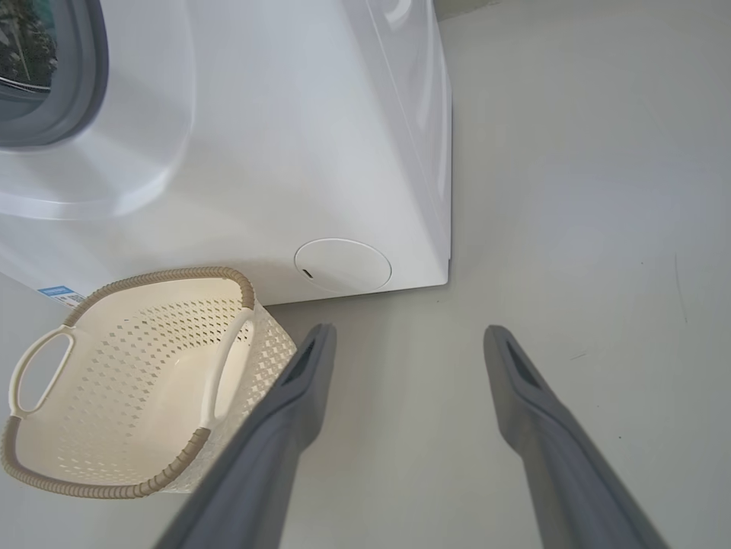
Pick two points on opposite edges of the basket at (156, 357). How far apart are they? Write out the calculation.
Physical size: about 25.7 cm
Edges: (55, 492), (224, 268)
Apparent size = sqrt((224 - 55)^2 + (492 - 268)^2) = 281 px
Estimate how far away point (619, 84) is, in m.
0.55
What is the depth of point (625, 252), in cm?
40.4
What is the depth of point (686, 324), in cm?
34.4
